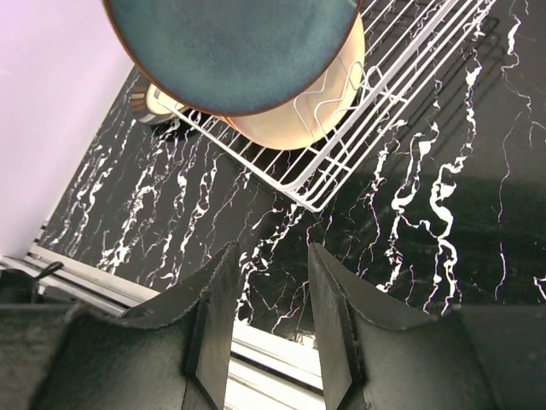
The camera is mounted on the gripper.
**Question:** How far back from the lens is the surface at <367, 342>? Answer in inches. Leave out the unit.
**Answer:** 2.2

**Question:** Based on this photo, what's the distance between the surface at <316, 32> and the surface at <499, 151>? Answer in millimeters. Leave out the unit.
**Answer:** 230

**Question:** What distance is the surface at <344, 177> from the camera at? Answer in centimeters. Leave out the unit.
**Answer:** 42.1

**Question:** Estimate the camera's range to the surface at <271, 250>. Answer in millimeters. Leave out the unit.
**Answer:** 424

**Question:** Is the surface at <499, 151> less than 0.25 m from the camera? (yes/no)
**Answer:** no

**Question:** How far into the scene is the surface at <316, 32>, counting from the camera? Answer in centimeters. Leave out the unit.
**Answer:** 30.2

